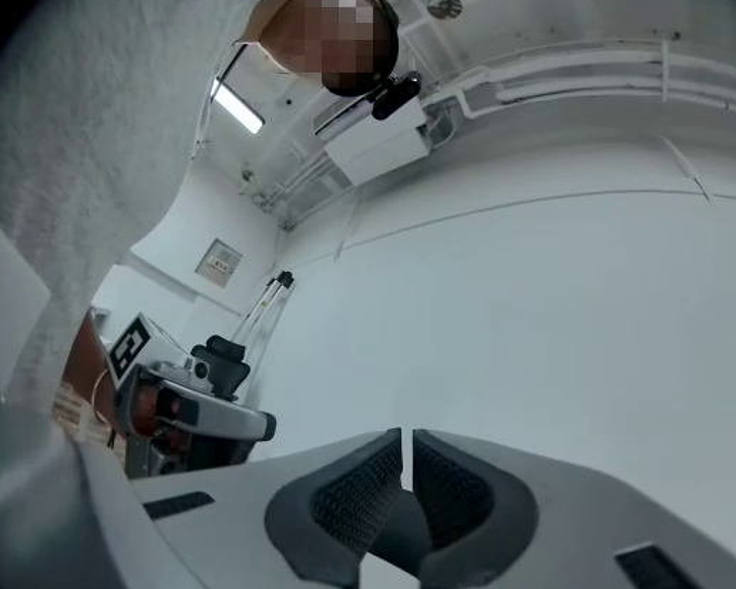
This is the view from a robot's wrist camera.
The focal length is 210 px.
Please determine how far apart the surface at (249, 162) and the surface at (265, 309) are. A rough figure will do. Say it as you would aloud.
seven feet
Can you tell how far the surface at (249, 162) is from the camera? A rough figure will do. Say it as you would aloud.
eight feet
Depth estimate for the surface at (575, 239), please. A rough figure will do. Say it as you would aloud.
two feet
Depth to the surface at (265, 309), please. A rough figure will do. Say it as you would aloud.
seven feet
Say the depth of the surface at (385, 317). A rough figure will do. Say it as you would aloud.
four feet
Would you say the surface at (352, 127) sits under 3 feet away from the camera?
no
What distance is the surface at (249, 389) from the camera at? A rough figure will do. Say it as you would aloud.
six feet
